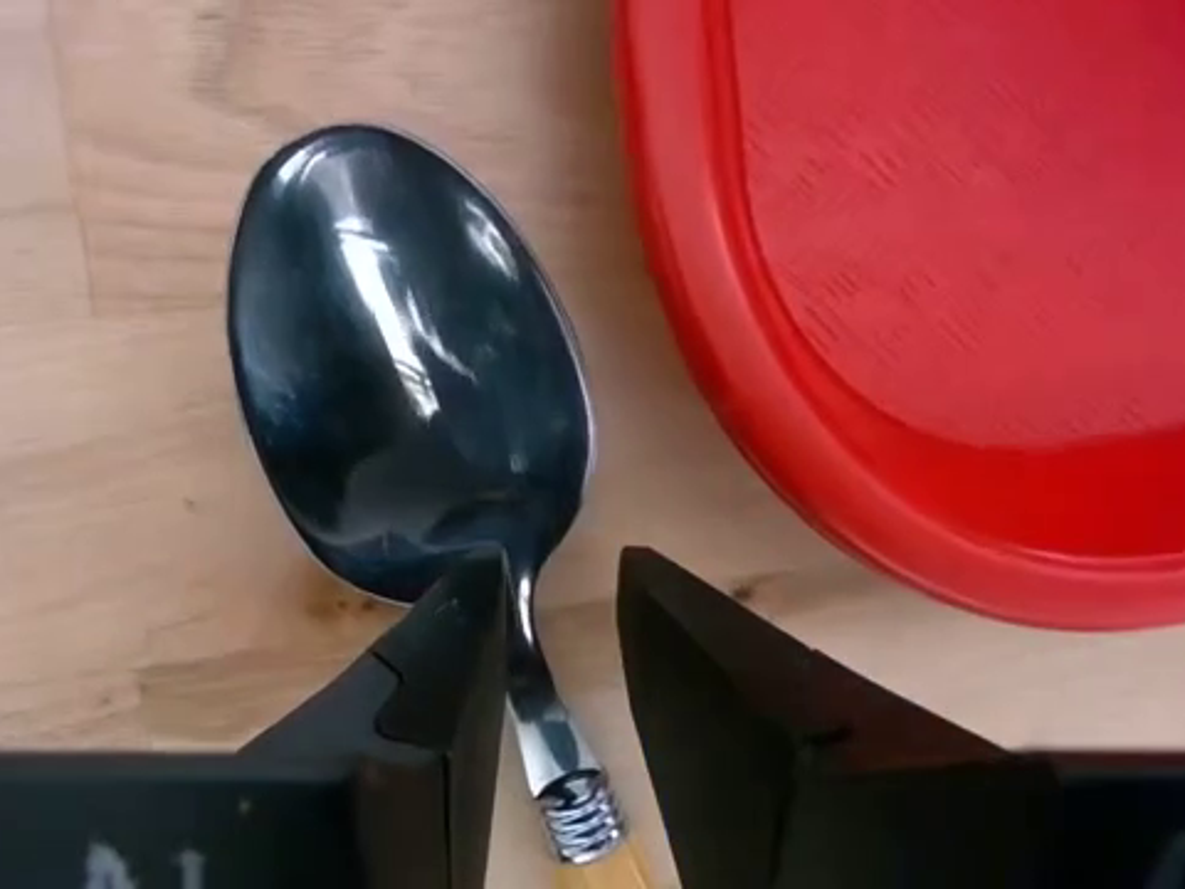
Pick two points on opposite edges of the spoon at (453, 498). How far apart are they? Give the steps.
Physical size ≈ 3.8 cm
Edges: (324, 563), (591, 430)
Size in the image = √((591 − 324)² + (563 − 430)²) = 298 px
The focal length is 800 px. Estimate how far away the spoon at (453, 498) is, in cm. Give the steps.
Distance = focal length × physical size / size in the image = 800 × 3.8 / 298 = 10.2 cm
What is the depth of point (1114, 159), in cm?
10.8
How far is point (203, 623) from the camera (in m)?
0.108
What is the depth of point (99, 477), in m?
0.103
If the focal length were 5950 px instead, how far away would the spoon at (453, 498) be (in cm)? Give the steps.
Distance = focal length × physical size / size in the image = 5950 × 3.8 / 298 = 75.9 cm
